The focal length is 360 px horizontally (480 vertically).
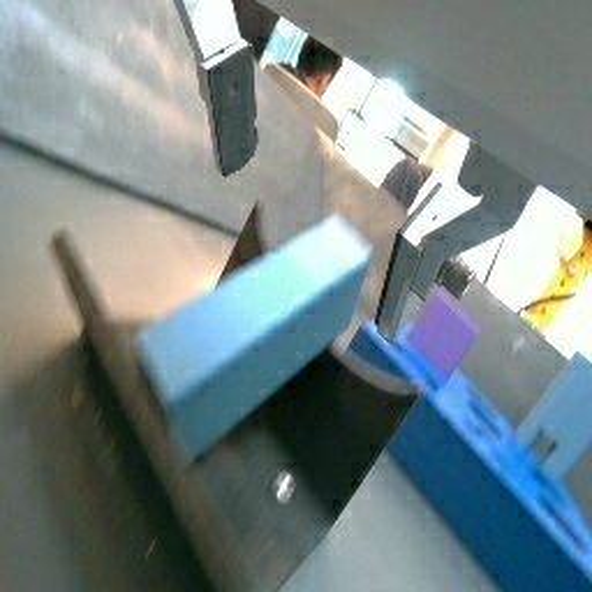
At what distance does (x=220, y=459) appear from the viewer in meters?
0.159

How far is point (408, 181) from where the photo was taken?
3.714 ft

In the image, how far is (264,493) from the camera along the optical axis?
0.531 feet

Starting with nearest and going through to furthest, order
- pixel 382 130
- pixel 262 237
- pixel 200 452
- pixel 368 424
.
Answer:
pixel 200 452
pixel 368 424
pixel 262 237
pixel 382 130

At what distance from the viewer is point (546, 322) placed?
558mm

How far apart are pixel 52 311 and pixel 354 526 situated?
177mm

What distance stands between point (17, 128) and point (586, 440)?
547mm

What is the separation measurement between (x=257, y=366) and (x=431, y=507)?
0.696 feet

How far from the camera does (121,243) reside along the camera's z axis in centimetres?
24.8

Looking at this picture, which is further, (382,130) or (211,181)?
(382,130)

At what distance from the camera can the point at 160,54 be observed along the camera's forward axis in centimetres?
35.7

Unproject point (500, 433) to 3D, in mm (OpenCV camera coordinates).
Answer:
(220, 108, 372)

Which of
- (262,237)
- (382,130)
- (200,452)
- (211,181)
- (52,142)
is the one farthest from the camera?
(382,130)

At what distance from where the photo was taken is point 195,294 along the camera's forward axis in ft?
0.877

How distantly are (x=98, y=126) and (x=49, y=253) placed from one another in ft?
0.443

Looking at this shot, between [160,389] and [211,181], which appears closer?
[160,389]

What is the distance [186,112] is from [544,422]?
1.512ft

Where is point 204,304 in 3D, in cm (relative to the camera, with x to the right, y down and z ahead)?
(-3.1, 0.2, 13.2)

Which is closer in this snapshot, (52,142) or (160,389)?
(160,389)

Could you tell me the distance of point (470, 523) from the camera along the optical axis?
0.870 feet

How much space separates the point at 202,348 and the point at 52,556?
0.198 feet

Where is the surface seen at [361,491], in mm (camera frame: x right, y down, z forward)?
(47, 94, 231)

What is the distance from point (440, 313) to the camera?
37.7 centimetres
